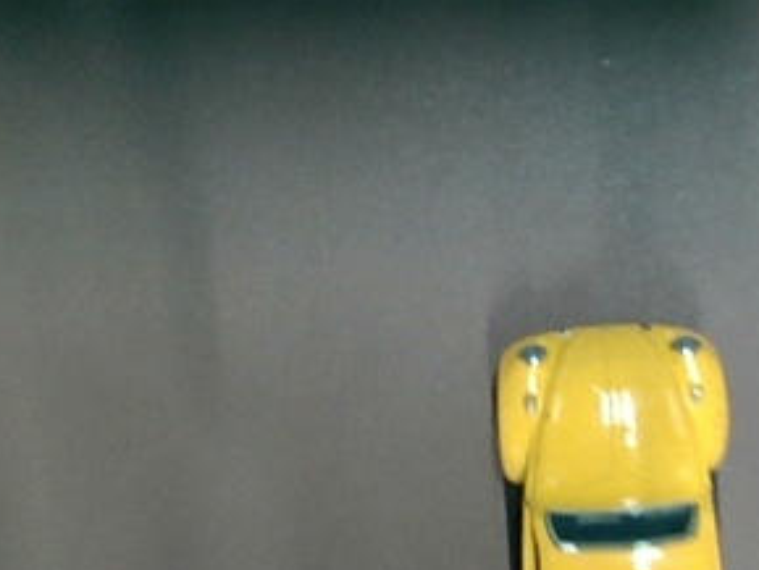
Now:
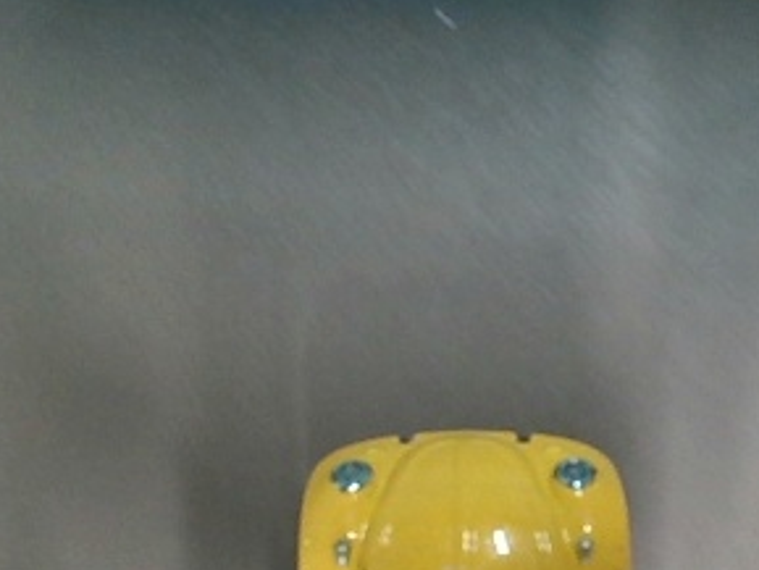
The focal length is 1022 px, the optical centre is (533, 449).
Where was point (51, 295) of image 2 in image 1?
[335, 282]
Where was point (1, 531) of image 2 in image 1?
[305, 456]
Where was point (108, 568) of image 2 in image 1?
[381, 479]
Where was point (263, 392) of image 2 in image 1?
[487, 342]
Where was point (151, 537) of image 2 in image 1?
[411, 454]
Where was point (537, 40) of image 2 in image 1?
[673, 69]
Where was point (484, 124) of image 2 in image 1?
[638, 134]
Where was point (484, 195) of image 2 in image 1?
[641, 186]
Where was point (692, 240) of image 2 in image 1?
out of view
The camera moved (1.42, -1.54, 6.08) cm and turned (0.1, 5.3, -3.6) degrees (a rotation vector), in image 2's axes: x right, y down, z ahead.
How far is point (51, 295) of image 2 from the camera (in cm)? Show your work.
Match in image 1: (335, 282)
Lens distortion: small
Corrected for the turn = (335, 282) rotated by (-0.1, -5.3, 3.6) degrees = (246, 265)
Disparity in x = 246 - 51 = 195 px
Pixels from centre = 246 - 533 = -287 px
Depth = (focal length * move right - pixels from centre * move ahead) / disparity = (1022 * 1.42 - (-287) * 6.08) / 195 = (1451.24 - (-1744.96)) / 195 = 3196.2 / 195 = 16.4 cm
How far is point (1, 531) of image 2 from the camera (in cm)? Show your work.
Match in image 1: (305, 456)
Lens distortion: small
Corrected for the turn = (305, 456) rotated by (-0.1, -5.3, 3.6) degrees = (203, 440)
Disparity in x = 203 - 1 = 202 px
Pixels from centre = 203 - 533 = -330 px
Depth = (focal length * move right - pixels from centre * move ahead) / disparity = (1022 * 1.42 - (-330) * 6.08) / 202 = (1451.24 - (-2006.4)) / 202 = 3457.64 / 202 = 17.1 cm
